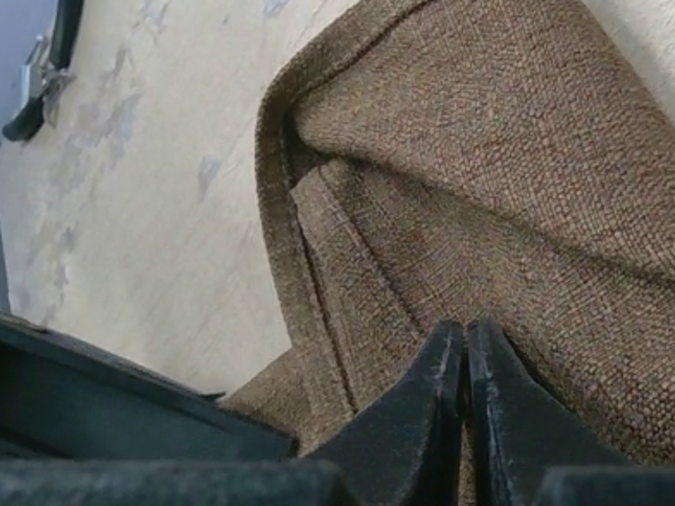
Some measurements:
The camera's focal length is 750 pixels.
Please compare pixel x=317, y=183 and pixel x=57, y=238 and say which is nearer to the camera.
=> The closer one is pixel x=317, y=183.
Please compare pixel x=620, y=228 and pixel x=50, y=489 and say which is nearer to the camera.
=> The closer one is pixel x=50, y=489.
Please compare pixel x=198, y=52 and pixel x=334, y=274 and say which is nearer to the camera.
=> The closer one is pixel x=334, y=274.
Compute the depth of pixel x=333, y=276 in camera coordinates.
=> Somewhere near 172 millimeters.
